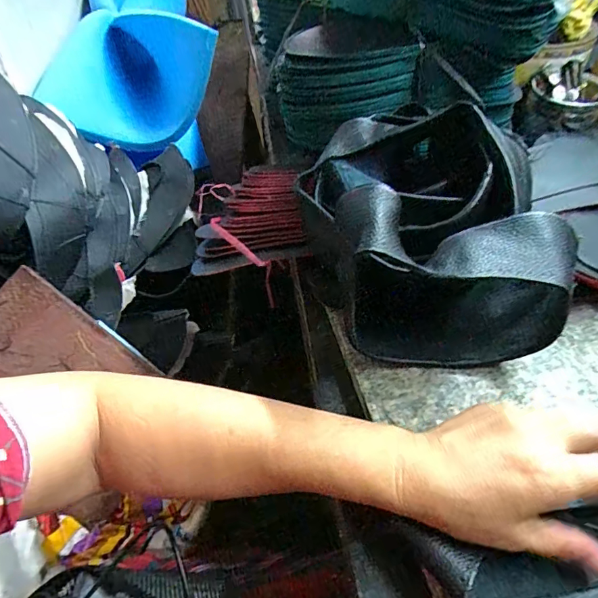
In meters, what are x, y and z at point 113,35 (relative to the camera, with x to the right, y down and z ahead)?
(-0.478, -0.679, 1.139)

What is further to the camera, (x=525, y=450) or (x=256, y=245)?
(x=256, y=245)

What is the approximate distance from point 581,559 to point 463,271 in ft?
0.58

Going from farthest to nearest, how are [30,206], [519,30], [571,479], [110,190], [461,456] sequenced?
[110,190], [30,206], [519,30], [461,456], [571,479]

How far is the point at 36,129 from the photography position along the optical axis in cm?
62.4

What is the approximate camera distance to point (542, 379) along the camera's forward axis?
35.1cm

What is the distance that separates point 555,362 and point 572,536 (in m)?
0.14

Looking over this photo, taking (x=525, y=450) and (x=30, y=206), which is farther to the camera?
(x=30, y=206)

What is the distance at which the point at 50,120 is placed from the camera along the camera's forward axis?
682 mm

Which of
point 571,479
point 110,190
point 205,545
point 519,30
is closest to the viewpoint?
point 571,479

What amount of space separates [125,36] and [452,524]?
4.257ft

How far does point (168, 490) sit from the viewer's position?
0.29 m

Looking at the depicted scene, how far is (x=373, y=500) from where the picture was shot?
269 millimetres

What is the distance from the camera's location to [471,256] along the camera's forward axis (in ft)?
0.96

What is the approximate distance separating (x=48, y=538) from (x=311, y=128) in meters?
0.55

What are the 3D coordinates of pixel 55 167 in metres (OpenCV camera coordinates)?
(-0.336, -0.182, 0.610)

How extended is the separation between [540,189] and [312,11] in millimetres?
367

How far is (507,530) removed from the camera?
0.25m

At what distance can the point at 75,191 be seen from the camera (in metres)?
0.62

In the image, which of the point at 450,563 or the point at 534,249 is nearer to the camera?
the point at 450,563

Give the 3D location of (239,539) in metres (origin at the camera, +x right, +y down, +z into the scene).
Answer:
(-0.068, 0.277, 0.509)

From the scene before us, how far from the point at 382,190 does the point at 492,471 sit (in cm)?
18.1

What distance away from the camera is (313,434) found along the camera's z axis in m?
0.28
